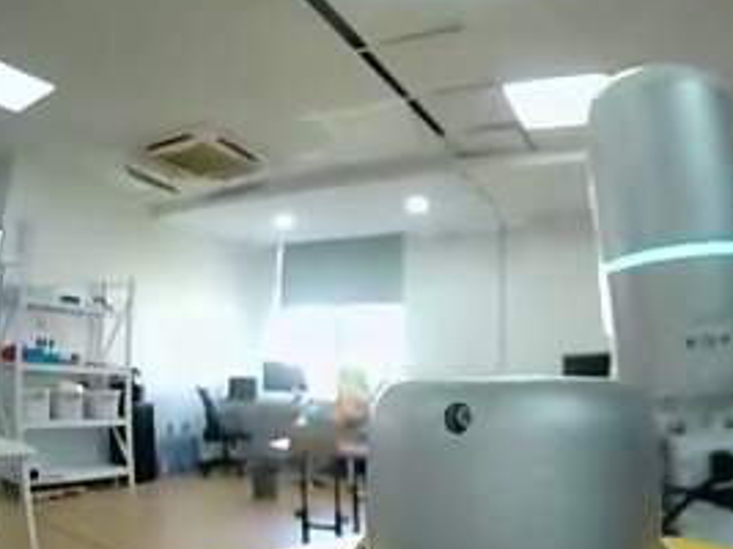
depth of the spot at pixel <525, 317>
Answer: Around 512.6 cm.
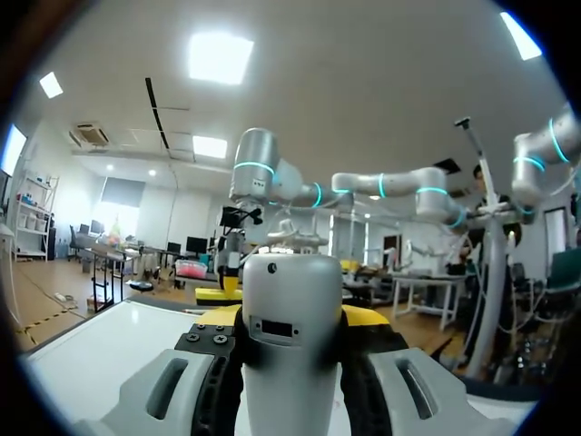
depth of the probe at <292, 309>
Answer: Around 7.3 cm.
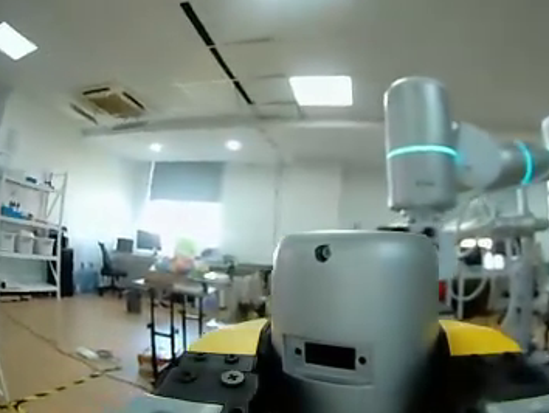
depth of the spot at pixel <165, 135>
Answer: Around 461.6 cm.
